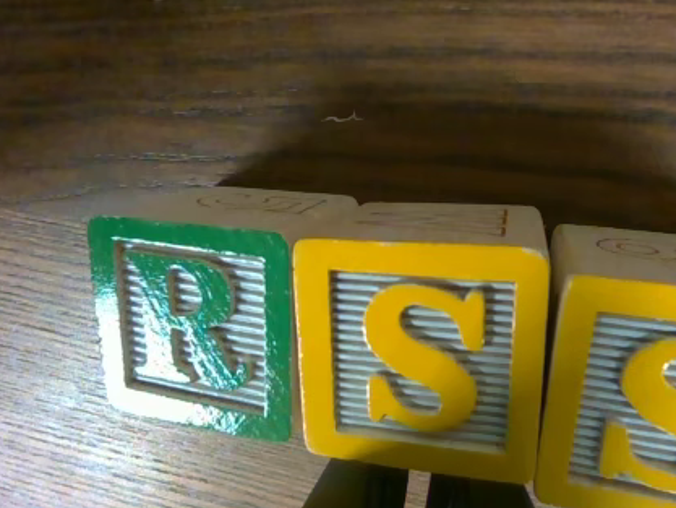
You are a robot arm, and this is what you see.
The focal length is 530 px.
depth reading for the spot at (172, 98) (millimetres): 101
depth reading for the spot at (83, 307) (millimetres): 121
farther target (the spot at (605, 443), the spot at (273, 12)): spot at (273, 12)
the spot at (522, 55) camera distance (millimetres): 79
